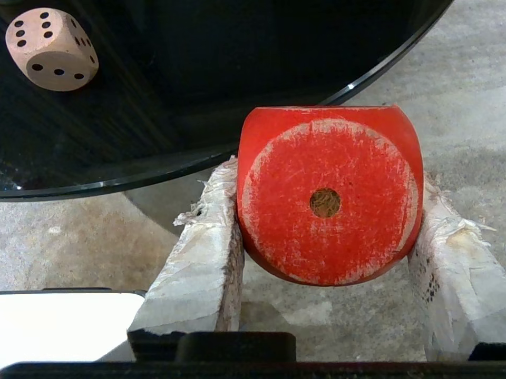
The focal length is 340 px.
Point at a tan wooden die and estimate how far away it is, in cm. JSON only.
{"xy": [51, 48], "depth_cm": 26.5}
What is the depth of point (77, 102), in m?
0.30
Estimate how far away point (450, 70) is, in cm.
79.9
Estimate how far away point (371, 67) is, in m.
0.30
